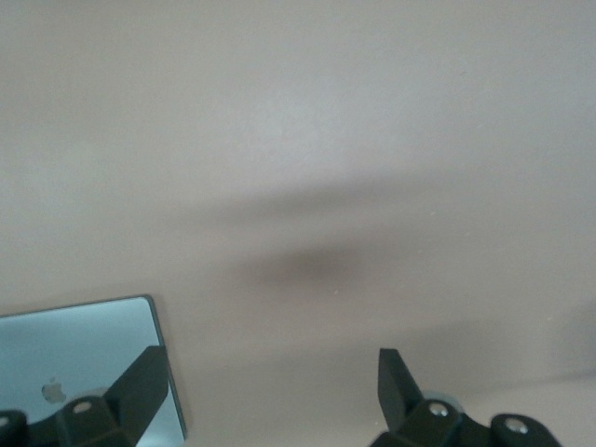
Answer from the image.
(1) How far away does the surface at 3,307 sit from the point where this was shot (cm)? Reply in plain English.
Solution: The depth is 45.5 centimeters.
(2) From where this photo was taken, how far away is the surface at 191,112 (cm)? Reply in plain English.
Solution: Somewhere near 41.0 centimeters.
(3) Estimate how far from the lens the surface at 157,196 is. Use cm. Reply in plain English.
Solution: Close to 42.7 centimeters.
